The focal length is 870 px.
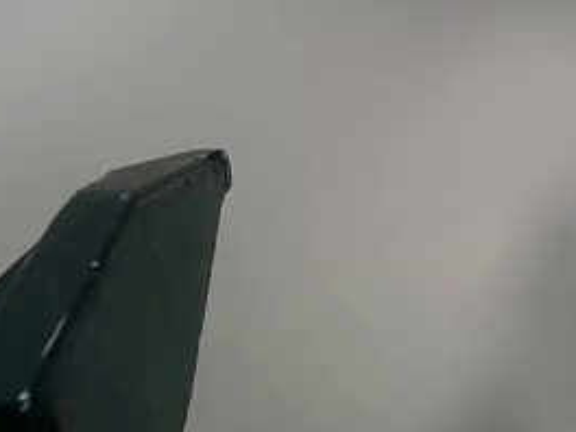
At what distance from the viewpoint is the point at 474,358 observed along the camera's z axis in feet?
0.498

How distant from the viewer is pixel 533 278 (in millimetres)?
160

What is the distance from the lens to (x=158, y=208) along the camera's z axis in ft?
0.274

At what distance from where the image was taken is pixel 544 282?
15.9cm

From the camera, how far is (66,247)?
7.5 cm

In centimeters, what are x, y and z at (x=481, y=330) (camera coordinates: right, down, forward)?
(3.4, 2.1, 15.4)

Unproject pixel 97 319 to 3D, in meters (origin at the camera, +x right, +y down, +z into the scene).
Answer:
(-0.014, 0.008, 0.071)

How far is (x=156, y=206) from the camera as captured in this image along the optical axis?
0.272 ft

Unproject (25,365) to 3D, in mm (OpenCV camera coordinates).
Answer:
(-18, 10, 65)

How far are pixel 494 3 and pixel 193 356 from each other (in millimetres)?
135

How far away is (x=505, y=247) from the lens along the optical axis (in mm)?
163

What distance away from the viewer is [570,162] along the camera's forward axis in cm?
17.6

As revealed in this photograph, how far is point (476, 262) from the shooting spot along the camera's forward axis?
0.528ft
